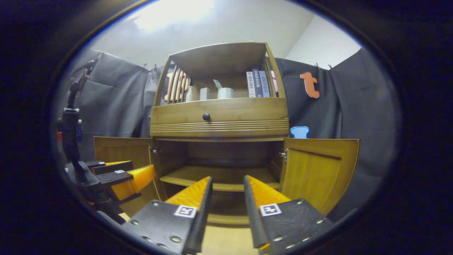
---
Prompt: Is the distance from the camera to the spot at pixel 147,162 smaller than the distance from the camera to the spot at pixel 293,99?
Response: yes

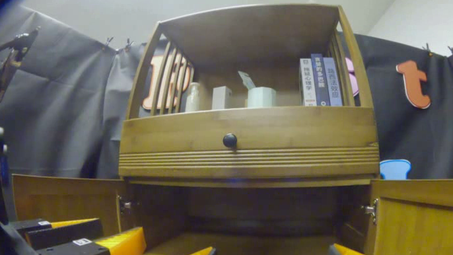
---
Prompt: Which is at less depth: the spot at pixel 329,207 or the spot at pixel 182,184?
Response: the spot at pixel 182,184

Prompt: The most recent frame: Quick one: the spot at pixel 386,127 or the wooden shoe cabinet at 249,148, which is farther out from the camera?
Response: the spot at pixel 386,127

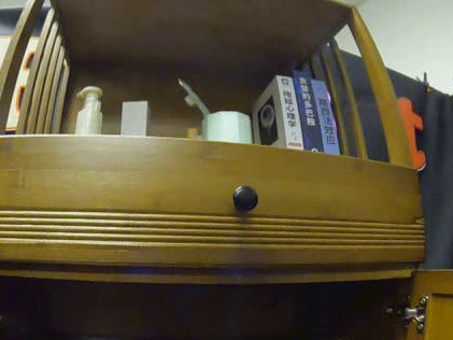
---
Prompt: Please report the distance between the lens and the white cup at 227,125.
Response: 53 centimeters

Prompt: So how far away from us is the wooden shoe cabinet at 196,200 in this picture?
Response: 32 centimeters

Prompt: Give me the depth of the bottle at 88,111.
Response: 57 centimeters

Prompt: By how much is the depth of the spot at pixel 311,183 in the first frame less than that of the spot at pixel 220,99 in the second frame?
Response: 56 centimeters

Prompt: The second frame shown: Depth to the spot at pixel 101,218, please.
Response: 34 centimeters

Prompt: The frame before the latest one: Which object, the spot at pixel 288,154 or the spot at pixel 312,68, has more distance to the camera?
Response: the spot at pixel 312,68

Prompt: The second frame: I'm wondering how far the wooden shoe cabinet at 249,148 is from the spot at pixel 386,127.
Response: 73 centimeters

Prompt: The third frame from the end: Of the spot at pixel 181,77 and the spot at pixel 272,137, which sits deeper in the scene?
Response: the spot at pixel 181,77

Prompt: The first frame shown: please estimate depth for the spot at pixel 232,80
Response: 79 centimeters

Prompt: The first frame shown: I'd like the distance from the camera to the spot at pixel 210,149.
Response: 71 centimeters

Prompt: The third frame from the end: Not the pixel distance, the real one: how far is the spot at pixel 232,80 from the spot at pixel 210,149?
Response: 59 centimeters

